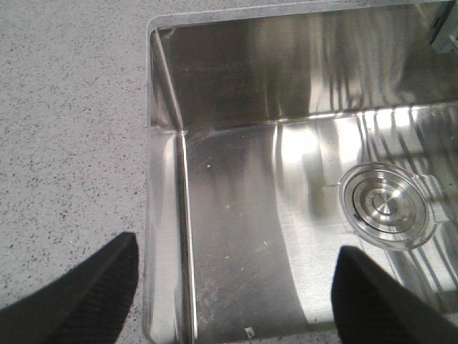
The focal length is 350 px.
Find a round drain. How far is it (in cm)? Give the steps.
Position in the image: (383, 204)
Edge pixels: (341, 206), (428, 206)
Size in pixels = 428 − 341 = 87 px
Actual size ≈ 12.3 cm
Depth = focal length × actual size ÷ size in pixels = 350 × 12.3 ÷ 87 = 49.5 cm
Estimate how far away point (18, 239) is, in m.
0.263
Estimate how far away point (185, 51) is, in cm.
44.3
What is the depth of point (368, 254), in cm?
47.2
